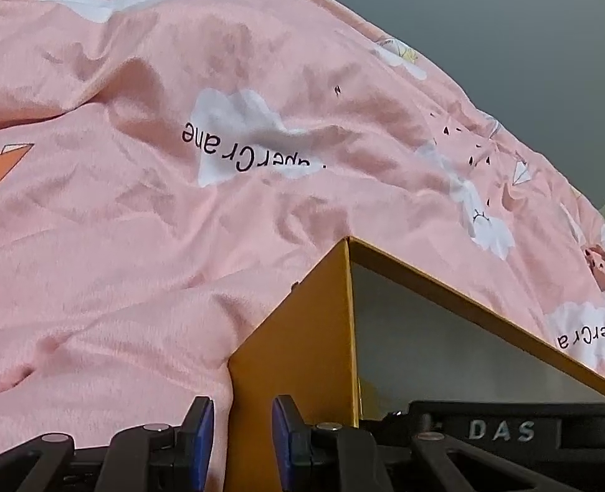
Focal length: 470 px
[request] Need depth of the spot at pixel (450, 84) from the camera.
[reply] 0.949m
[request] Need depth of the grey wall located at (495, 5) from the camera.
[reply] 1.707m
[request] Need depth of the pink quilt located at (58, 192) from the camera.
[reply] 0.274m
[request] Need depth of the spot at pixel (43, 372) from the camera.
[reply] 0.175m
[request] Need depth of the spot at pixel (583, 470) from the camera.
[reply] 0.107m
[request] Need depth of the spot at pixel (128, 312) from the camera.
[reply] 0.223m
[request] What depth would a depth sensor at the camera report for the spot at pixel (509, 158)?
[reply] 0.822m
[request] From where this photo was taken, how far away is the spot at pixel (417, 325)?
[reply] 0.236m
